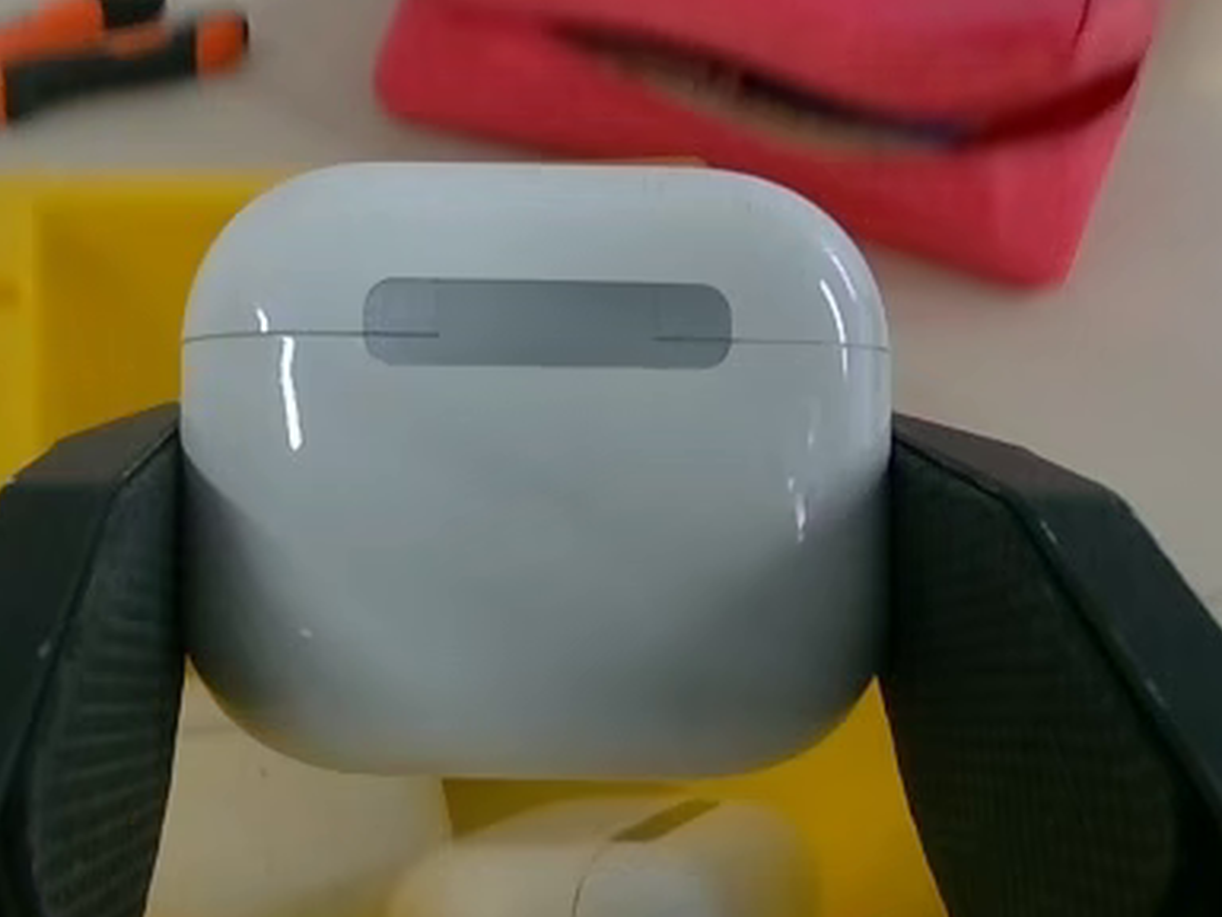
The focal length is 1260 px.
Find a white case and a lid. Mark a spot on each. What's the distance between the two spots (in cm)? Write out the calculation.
White case: pixel (542, 428), depth ~ 8.6 cm
Lid: pixel (434, 262), depth ~ 8.9 cm
Offset across the image ~ 1.4 cm
Depth offset = 8.9 - 8.6 = 0.3 cm
Straight-line distance = sqrt(offset across the image**2 + depth offset**2) = sqrt(1.4**2 + 0.3**2) = 1.4 cm
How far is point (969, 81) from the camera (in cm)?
33.7
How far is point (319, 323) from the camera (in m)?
0.088
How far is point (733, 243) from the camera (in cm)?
8.8
